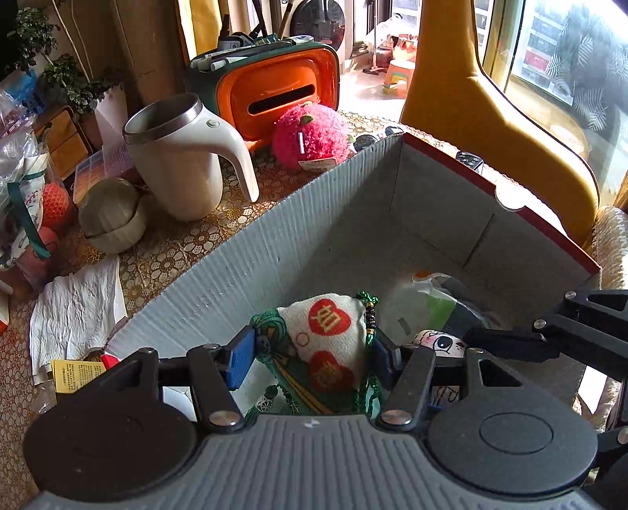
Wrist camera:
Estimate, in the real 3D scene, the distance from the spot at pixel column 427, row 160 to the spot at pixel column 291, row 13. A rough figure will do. 1.58 meters
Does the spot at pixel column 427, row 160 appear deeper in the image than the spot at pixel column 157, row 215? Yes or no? No
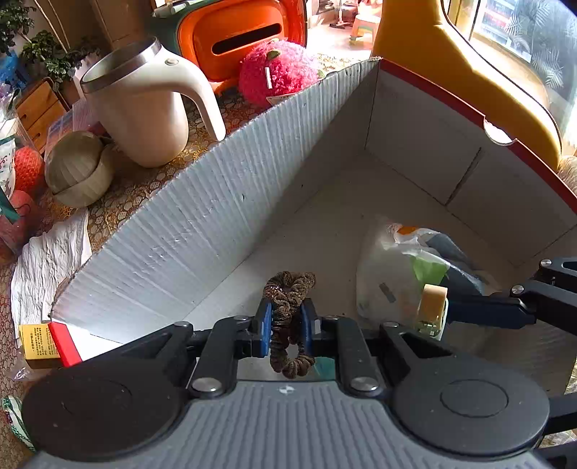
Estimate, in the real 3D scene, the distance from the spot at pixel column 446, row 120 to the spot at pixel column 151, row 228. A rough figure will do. 0.21 meters
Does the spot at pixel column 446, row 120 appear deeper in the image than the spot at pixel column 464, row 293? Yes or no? Yes
